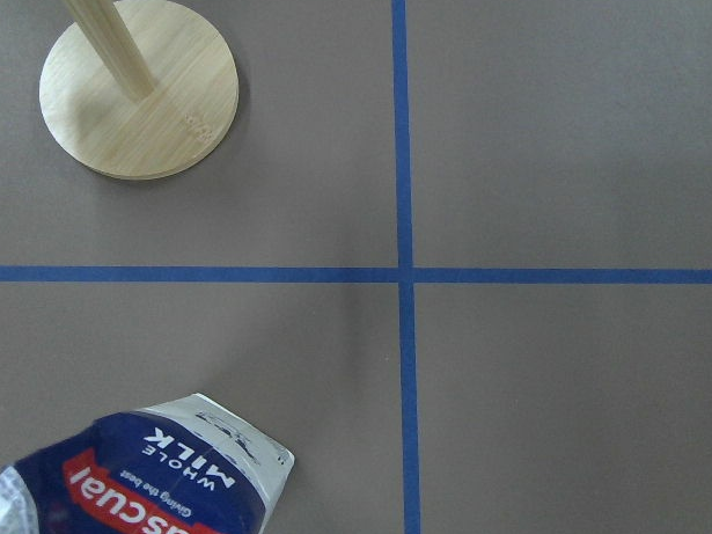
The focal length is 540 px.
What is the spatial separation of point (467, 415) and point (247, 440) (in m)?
0.14

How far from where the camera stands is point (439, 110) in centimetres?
37.6

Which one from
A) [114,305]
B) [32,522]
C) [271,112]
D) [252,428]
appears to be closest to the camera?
[32,522]

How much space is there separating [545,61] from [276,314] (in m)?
0.26

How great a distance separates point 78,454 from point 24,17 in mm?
344

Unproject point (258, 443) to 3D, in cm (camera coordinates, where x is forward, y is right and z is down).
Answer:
(28.5, -5.2, 9.4)

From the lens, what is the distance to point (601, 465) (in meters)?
0.34

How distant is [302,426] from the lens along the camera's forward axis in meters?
0.33

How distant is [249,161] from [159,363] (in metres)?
0.14

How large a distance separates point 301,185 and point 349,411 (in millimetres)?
151

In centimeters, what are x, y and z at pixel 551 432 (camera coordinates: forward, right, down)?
(33.9, 12.3, 10.5)

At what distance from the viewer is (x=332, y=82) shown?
0.38 metres

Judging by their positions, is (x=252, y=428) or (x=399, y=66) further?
(x=399, y=66)

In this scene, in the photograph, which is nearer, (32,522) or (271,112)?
(32,522)

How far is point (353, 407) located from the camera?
0.34 meters

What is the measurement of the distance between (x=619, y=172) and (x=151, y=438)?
33.6 cm

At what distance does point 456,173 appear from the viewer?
1.207 ft

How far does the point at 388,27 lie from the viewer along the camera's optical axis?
38.6 cm

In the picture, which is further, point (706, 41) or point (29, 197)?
point (706, 41)

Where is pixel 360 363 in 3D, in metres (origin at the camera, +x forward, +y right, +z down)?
(0.342, 0.003, 0.061)

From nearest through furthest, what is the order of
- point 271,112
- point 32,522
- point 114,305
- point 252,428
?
point 32,522
point 252,428
point 114,305
point 271,112

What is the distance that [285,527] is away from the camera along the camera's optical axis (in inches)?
12.70

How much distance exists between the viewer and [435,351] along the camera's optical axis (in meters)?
0.34
